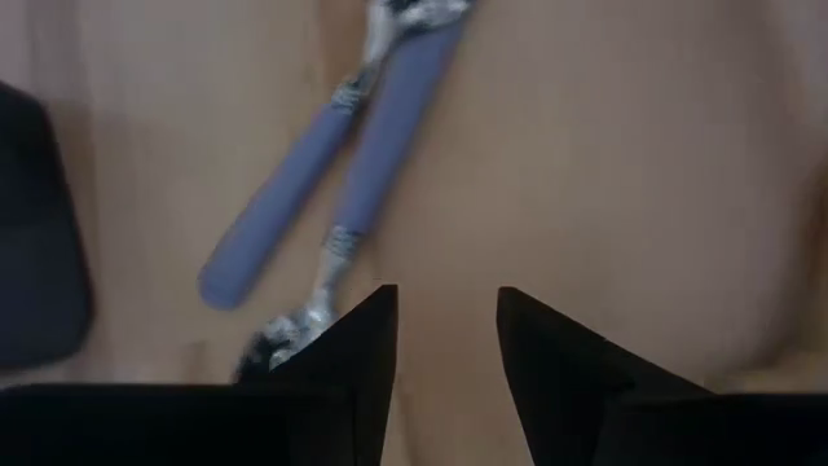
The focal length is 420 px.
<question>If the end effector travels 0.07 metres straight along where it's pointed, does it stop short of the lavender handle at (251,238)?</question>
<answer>no</answer>
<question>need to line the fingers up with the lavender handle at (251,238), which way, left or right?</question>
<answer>left</answer>
